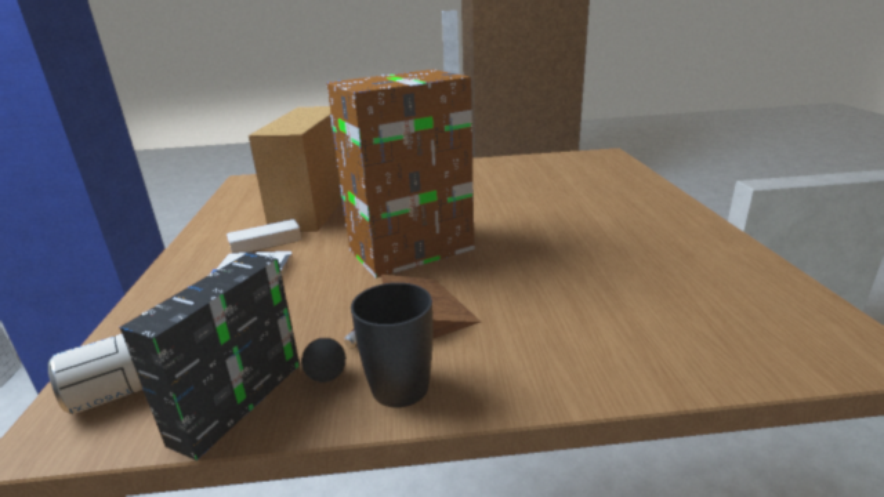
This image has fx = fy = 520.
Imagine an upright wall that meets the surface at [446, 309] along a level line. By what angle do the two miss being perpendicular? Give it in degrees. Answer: 22
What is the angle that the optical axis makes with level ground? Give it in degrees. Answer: 26
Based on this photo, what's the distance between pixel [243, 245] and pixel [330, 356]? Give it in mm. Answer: 331
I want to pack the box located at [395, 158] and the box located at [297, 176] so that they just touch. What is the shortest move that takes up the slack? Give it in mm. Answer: 89
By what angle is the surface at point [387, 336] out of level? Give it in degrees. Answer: 89
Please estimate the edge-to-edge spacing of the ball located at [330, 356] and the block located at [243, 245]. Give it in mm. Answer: 293
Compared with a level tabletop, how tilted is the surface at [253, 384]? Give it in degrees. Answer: 90
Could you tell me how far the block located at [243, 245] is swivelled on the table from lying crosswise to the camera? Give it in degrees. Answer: 26
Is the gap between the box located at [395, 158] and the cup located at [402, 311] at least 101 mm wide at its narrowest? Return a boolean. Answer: True
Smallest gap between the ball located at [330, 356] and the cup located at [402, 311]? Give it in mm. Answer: 22
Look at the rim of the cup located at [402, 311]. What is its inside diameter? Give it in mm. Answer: 62
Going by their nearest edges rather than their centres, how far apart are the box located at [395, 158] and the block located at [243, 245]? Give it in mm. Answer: 85
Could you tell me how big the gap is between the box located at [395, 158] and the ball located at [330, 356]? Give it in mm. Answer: 163
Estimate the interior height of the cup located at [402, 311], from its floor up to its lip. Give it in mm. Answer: 85
